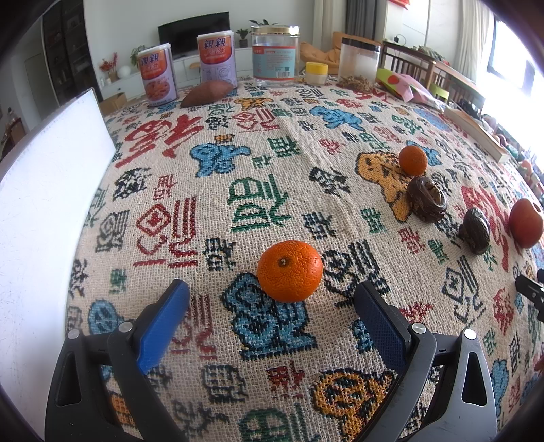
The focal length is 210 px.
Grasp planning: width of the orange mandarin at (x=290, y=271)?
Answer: The orange mandarin at (x=290, y=271): about 3.3 cm.
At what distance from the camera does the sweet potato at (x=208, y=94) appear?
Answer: Its depth is about 26.8 cm.
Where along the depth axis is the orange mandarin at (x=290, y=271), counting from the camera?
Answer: Its depth is about 9.6 cm.
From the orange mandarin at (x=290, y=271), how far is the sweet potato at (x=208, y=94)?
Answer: It comes to 30.1 cm.
